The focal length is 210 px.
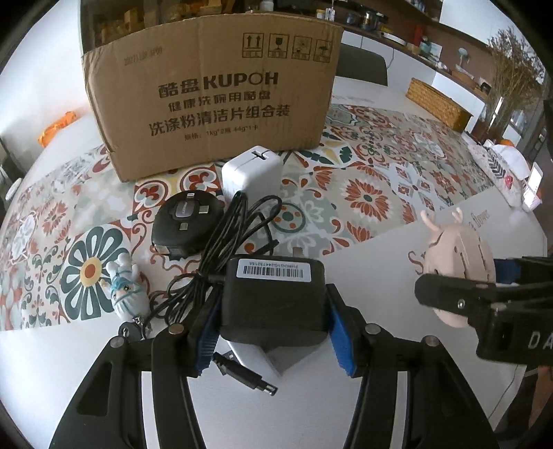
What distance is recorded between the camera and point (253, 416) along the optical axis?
3.66 inches

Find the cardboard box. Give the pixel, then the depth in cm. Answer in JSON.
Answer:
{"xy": [211, 93], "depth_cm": 14.4}

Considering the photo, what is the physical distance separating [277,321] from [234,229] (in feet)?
0.217

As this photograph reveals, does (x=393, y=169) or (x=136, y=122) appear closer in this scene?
(x=136, y=122)

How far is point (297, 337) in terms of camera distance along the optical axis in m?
0.097

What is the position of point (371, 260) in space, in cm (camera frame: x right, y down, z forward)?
(7.9, 2.1, 16.0)

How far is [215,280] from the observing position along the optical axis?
12.1 centimetres

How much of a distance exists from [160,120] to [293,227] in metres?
0.151

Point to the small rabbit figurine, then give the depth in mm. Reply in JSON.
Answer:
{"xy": [128, 294], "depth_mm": 105}

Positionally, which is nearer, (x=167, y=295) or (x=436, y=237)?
(x=436, y=237)

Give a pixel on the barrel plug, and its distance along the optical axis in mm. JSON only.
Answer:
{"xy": [247, 375], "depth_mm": 83}

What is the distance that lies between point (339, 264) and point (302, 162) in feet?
0.411

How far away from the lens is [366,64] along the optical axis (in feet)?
1.880

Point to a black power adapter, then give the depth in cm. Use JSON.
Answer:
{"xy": [273, 301], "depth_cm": 9.6}

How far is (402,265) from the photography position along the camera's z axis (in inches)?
6.30

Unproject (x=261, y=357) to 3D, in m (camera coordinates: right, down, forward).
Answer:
(-0.008, 0.072, 0.110)

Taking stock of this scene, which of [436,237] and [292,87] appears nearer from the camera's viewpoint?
[436,237]

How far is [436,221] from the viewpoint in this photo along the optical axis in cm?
19.6

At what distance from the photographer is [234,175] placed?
14.1 cm

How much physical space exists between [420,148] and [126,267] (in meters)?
0.455

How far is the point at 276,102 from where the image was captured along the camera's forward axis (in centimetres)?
17.1
